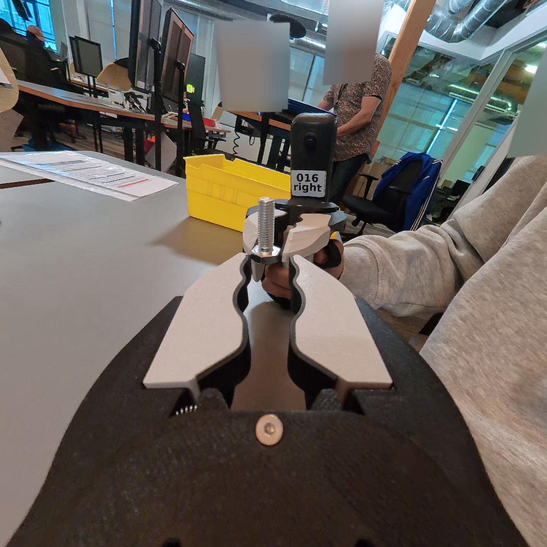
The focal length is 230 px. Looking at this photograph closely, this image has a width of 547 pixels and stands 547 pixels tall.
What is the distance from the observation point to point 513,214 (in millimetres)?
271

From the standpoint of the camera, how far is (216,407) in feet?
0.19

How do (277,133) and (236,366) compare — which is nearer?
(236,366)

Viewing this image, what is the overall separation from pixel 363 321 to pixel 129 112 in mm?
2944

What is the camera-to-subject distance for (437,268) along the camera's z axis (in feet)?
1.07

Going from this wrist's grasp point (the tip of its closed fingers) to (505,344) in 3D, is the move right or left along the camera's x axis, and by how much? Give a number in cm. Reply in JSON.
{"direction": "right", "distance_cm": 19.5}

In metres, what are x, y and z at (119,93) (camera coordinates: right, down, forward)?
(-1.454, -1.699, 2.167)

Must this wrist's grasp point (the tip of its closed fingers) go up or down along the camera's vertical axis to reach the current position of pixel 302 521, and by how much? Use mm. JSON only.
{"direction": "down", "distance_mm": 51}

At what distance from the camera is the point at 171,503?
1.59 inches

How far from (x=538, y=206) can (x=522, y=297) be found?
10.5 cm

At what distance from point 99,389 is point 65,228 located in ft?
1.15

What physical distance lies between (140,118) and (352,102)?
6.939ft

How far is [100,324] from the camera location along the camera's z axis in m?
0.20

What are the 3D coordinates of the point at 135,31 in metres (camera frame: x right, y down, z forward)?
(-0.459, -0.805, 0.763)

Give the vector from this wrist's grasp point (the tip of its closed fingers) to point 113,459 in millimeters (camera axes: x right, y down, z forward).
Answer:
(-30, 46, -98)

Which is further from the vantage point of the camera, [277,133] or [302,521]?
[277,133]

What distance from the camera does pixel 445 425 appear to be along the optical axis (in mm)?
54

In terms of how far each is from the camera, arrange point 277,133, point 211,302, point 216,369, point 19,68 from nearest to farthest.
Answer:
1. point 216,369
2. point 211,302
3. point 277,133
4. point 19,68

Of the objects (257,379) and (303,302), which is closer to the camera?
(303,302)

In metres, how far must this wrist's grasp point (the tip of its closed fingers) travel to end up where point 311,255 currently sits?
0.06

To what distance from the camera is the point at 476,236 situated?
12.06 inches

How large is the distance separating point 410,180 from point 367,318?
8.618 feet

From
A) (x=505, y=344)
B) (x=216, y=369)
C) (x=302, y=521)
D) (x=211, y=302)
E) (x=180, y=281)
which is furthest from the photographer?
(x=180, y=281)

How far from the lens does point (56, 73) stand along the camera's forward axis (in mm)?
2950

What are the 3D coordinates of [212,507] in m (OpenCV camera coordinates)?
(-0.011, 0.041, 0.040)

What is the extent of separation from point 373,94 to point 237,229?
199.1cm

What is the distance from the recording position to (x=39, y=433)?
13.2 cm
